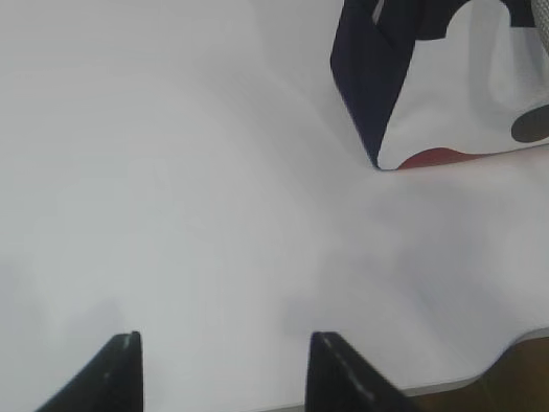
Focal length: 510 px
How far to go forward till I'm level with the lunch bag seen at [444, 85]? about 258 mm
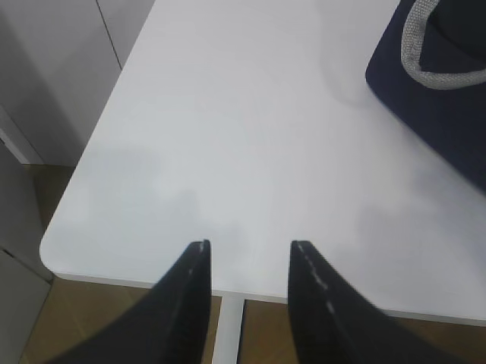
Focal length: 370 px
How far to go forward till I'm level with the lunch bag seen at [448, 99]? about 231 mm
